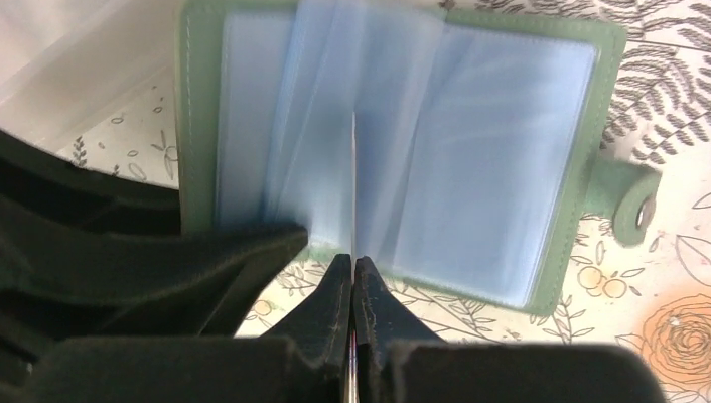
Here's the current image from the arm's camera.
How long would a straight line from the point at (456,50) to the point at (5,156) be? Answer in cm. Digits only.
12.7

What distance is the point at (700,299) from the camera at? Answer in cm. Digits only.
16.4

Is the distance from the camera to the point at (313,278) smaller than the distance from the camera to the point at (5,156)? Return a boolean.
False

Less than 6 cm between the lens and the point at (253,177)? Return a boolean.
False

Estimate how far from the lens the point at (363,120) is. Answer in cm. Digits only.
14.8

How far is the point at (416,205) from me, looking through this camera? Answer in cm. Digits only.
15.5

